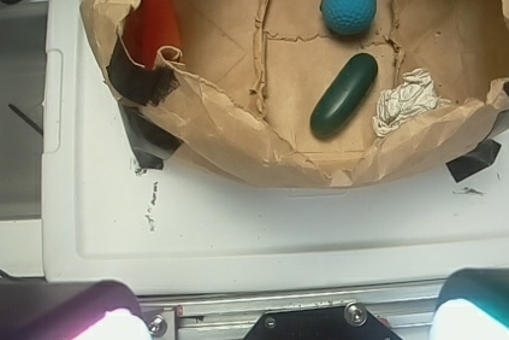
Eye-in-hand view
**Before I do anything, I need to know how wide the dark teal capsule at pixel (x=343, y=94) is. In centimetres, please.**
It measures about 2.8 centimetres.

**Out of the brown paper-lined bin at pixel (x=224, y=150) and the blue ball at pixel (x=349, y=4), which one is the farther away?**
The blue ball is the more distant one.

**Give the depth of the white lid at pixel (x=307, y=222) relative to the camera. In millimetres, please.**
Depth: 300 millimetres.

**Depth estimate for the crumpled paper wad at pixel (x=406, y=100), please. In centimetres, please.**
Maybe 26.4 centimetres.

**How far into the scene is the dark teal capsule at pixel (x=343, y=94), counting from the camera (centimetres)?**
I'd estimate 29.2 centimetres.

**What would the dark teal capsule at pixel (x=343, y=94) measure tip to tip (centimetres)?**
Around 7.3 centimetres long.

